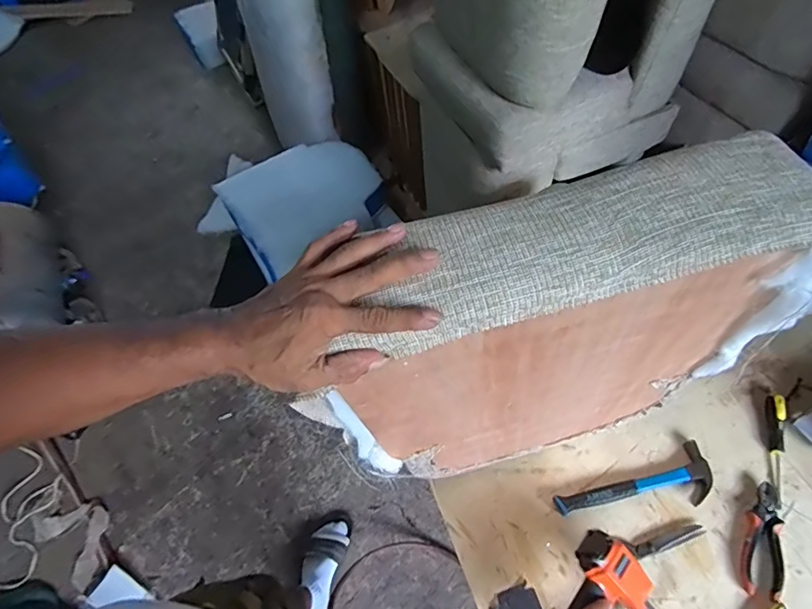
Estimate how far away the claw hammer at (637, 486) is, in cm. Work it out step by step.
Edge pixels: (561, 515), (701, 453)
Real size across the view ≈ 25.5 cm
Apparent size = √((701 − 561)² + (515 − 453)²) = 153 px
Focal length ≈ 480 px
Depth = focal length × real size ÷ apparent size = 480 × 25.5 ÷ 153 = 80.0 cm
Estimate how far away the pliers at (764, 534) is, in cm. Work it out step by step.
Edge pixels: (771, 484), (771, 601)
Real size across the view ≈ 18.2 cm
Apparent size = 601 − 484 = 117 px
Depth = focal length × real size ÷ apparent size = 480 × 18.2 ÷ 117 = 74.7 cm
